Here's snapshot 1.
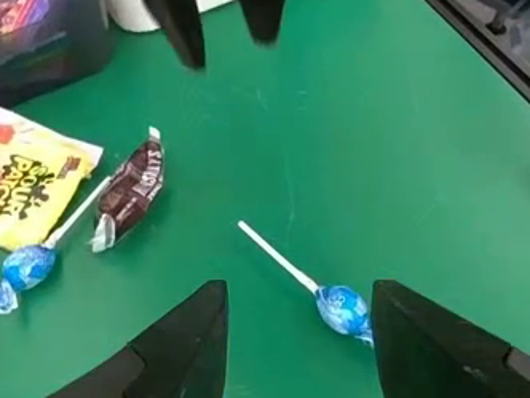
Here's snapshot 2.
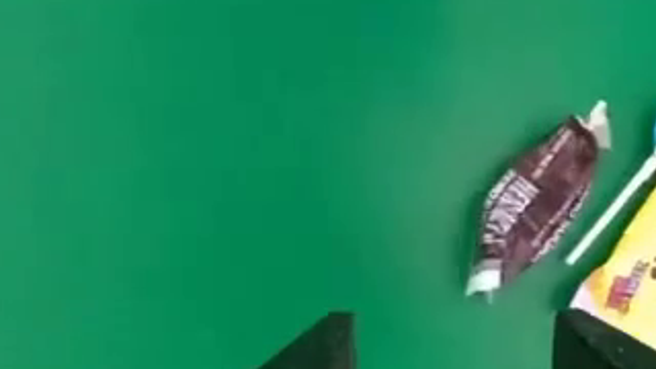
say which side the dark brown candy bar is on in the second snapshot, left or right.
Right.
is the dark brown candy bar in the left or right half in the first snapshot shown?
Left.
